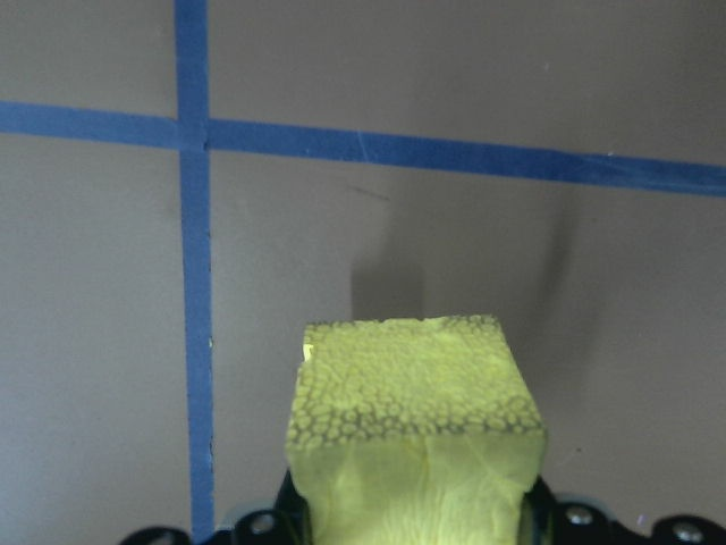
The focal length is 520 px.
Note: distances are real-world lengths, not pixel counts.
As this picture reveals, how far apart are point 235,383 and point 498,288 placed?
106mm

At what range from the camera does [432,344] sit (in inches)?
6.01

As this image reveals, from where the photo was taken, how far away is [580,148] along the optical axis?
16.6 centimetres

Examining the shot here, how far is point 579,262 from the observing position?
0.590ft

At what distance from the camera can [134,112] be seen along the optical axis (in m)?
0.17

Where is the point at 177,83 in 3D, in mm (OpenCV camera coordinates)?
(-60, -59, 165)

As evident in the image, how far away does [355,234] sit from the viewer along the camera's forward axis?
180 millimetres

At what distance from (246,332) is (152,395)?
5.0cm

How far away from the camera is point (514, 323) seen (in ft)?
0.62

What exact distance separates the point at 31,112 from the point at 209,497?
16.4cm

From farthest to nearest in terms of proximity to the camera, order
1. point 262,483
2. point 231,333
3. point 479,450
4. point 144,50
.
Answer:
point 262,483 > point 231,333 > point 144,50 > point 479,450

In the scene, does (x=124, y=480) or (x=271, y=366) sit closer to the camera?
(x=271, y=366)

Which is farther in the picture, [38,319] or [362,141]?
[38,319]

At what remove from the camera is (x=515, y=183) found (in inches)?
6.74

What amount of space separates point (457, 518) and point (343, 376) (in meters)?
0.04

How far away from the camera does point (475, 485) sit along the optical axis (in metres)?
0.12

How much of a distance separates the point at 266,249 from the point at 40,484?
154 mm

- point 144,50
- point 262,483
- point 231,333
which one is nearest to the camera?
point 144,50

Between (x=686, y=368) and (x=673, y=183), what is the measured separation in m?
0.07

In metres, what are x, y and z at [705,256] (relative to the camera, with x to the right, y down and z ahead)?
(0.114, -0.005, 0.177)

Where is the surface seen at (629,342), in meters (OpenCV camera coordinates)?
(0.095, 0.025, 0.190)

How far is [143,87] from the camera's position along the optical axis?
166mm

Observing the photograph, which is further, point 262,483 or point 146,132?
point 262,483
